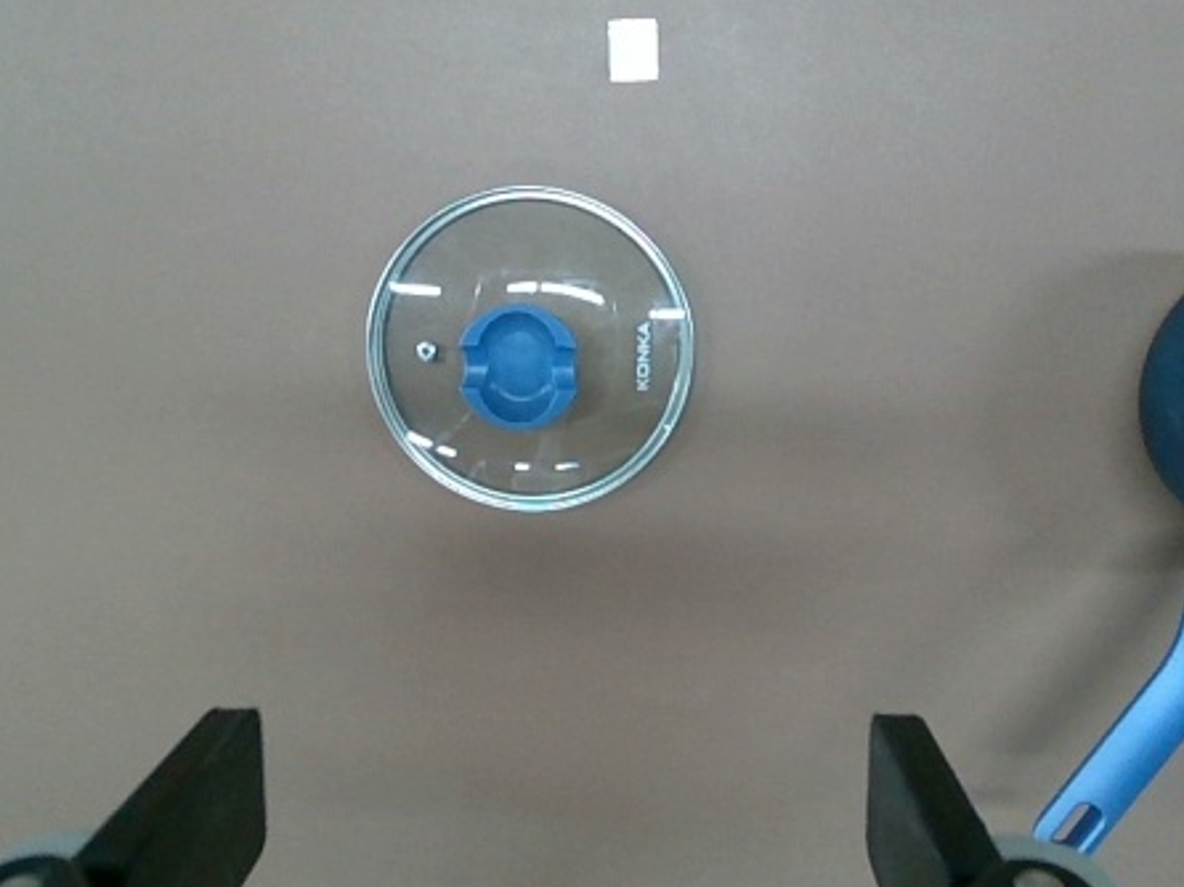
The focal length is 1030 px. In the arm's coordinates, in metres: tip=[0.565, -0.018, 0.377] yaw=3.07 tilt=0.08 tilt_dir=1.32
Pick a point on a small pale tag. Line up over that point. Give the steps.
Small pale tag: pixel (630, 51)
Where the gripper would land: (626, 339)
Error right in the picture ≈ 0.004 m
Error up in the picture ≈ 0.148 m
Picture right, in the arm's axes = (cos(yaw), sin(yaw)) = (cos(3.07), sin(3.07)) = (-0.997, 0.072)
Picture up, in the arm's axes = (-sin(yaw), cos(yaw)) = (-0.072, -0.997)
Move = error right × picture right + error up × picture up = 0.004 × (-0.997, 0.072) + 0.148 × (-0.072, -0.997) = (-0.015, -0.147) m
New position = tip + move = (0.565, -0.018) + (-0.015, -0.147) = (0.550, -0.165) m
Distance to move = √((-0.015)² + (-0.147)²) = 0.148 m
Lined up to begin with (within 0.02 m)? 0.148 ≥ 0.02, so no
